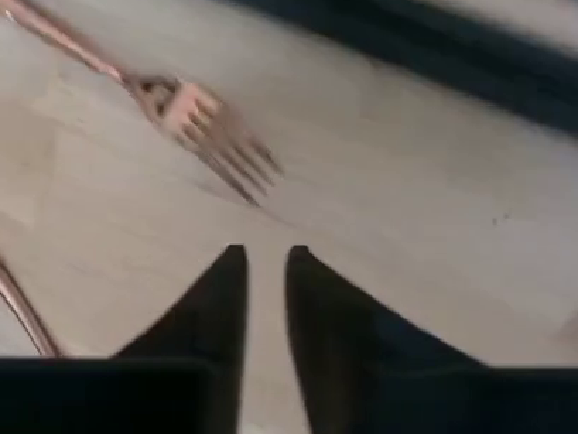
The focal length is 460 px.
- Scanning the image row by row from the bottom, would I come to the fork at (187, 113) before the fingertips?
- No.
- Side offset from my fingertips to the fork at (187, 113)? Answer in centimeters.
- Roughly 2 centimetres to the left.
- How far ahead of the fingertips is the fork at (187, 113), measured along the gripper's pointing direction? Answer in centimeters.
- It's 7 centimetres.
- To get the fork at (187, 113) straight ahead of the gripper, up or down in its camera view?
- Needs to go up.
